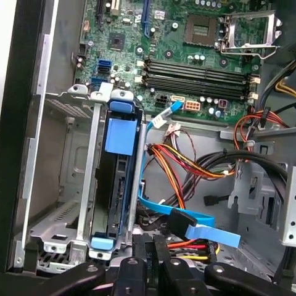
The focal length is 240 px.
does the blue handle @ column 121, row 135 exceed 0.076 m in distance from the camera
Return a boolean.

true

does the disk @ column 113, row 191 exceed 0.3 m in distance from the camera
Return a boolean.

false

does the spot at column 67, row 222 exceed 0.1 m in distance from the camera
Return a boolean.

true

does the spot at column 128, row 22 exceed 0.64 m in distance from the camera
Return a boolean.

false

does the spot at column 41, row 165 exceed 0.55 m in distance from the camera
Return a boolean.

false

